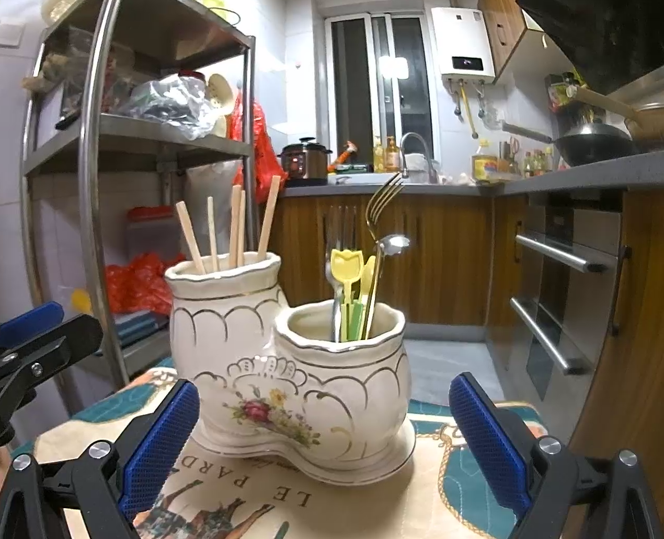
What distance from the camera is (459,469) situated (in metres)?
0.20

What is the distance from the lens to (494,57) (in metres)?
1.50

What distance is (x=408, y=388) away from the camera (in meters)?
0.19

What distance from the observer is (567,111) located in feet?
3.92

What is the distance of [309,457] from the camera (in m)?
0.19

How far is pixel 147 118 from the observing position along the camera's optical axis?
522 mm

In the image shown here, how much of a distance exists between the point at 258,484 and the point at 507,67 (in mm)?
2076

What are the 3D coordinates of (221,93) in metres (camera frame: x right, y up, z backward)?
(-0.490, 0.805, -1.239)

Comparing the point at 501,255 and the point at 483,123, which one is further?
the point at 483,123

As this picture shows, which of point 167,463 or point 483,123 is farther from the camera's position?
point 483,123

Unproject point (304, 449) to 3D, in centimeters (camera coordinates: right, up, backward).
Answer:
(-1.8, -11.8, -18.9)

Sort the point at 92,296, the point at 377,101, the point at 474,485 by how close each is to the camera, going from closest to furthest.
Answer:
1. the point at 474,485
2. the point at 92,296
3. the point at 377,101

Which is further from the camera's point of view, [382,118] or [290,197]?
[382,118]

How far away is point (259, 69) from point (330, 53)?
0.77 meters

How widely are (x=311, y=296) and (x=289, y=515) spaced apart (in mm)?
1568

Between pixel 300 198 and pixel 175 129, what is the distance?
107.8 cm

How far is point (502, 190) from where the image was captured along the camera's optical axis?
1.15 meters

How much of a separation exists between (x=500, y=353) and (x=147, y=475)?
136.9cm

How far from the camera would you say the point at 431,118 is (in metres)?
2.01

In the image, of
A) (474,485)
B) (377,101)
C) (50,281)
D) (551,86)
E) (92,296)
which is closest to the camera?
(474,485)

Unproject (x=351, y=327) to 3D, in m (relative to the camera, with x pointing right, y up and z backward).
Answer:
(0.014, -0.040, -0.221)

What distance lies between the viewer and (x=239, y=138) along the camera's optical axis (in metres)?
1.22

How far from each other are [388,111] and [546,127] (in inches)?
43.07
